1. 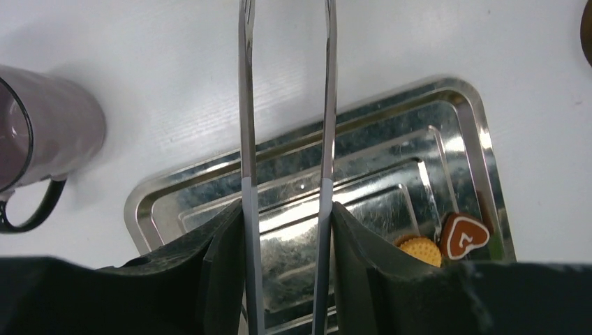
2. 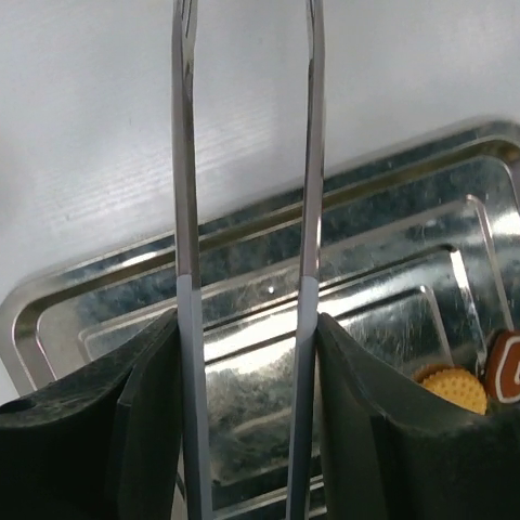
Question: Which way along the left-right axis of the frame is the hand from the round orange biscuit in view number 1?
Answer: left

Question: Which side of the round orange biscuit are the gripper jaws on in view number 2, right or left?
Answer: left

